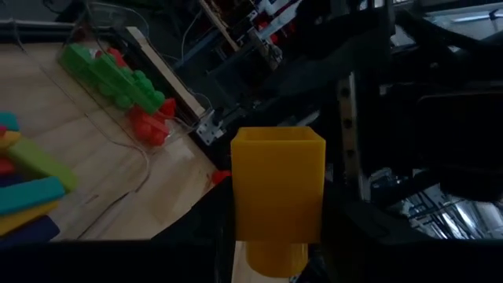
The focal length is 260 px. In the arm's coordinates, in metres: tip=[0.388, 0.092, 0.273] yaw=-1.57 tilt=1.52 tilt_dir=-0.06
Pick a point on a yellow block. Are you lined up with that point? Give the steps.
Yellow block: pixel (12, 220)
Where the gripper would land, going straight down: below the image
Gap right in the image ≈ -0.066 m
Gap up in the image ≈ 0.094 m
Image right, in the arm's axes = (cos(yaw), sin(yaw)) = (cos(-1.57), sin(-1.57)) = (0.001, -1.000)
Image up, in the arm's axes = (-sin(yaw), cos(yaw)) = (1.000, 0.001)
Move = gap right × image right + gap up × image up = -0.066 × (0.001, -1.000) + 0.094 × (1.000, 0.001) = (0.094, 0.066) m
New position = tip + move = (0.388, 0.092) + (0.094, 0.066) = (0.482, 0.158) m
Distance to move = √(0.094² + 0.066²) = 0.115 m
Lined up (within 0.02 m)? 0.115 ≥ 0.02, so no
